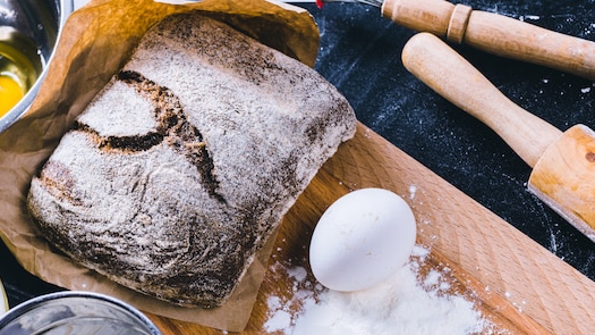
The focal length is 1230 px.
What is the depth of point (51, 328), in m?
0.609
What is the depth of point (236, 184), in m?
0.629
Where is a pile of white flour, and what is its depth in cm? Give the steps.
Position in the image: (368, 332)
Edges: (266, 329), (479, 313)
Span in pixels = √((479 − 266)² + (329 − 313)²) = 214 px
Real span ≈ 11.1 cm
Depth = focal length × real span ÷ span in pixels = 1230 × 11.1 ÷ 214 = 63.8 cm
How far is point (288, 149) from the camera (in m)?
0.638
